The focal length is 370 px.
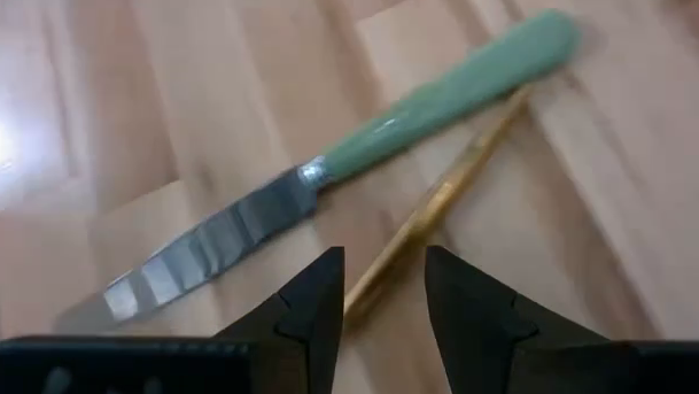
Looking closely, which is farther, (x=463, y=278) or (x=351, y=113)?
(x=351, y=113)

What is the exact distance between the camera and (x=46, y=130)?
16.1cm

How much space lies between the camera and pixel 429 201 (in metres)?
0.122

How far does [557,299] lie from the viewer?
10.8cm

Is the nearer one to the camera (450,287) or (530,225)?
(450,287)

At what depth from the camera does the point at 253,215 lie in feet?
0.431

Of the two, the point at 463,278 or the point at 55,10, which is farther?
the point at 55,10

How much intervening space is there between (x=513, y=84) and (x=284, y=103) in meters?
0.081

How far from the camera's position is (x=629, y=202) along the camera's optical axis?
11.0 centimetres

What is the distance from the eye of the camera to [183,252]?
136 mm

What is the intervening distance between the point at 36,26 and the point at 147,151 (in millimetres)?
94

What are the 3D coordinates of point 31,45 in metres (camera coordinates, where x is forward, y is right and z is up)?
(0.174, -0.147, 0.070)

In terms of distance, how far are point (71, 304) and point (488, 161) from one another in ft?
0.529

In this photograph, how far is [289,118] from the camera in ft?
0.456

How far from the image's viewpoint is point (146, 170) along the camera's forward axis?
0.482ft

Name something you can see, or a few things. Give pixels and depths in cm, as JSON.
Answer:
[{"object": "pale green handle", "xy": [445, 87], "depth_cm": 12.4}]

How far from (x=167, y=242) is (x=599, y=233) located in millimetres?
146

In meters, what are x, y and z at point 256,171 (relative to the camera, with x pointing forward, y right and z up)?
(0.138, -0.034, 0.009)
